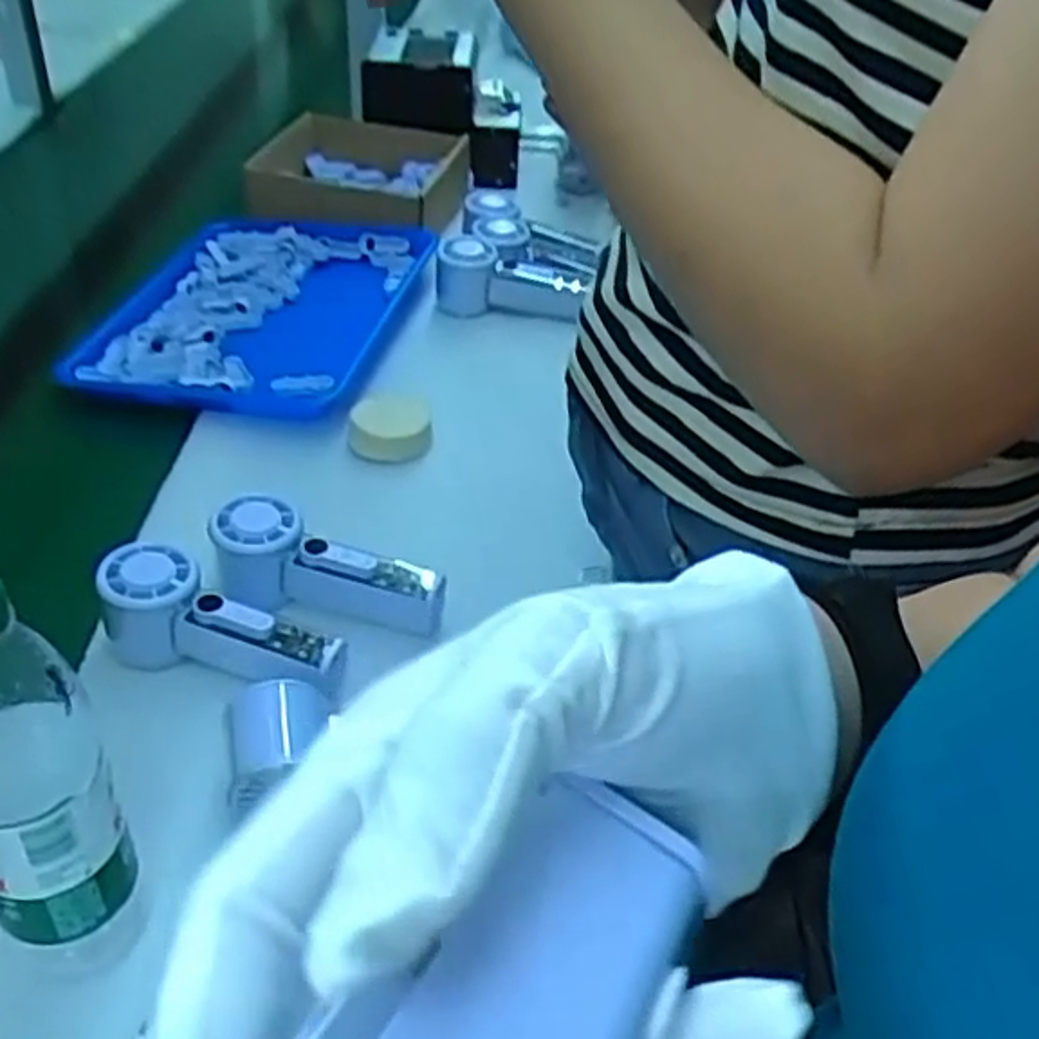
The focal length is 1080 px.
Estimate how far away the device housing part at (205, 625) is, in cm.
64.3
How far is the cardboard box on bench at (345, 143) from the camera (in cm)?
117.1
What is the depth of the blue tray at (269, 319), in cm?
99.0
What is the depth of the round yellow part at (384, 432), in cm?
85.9
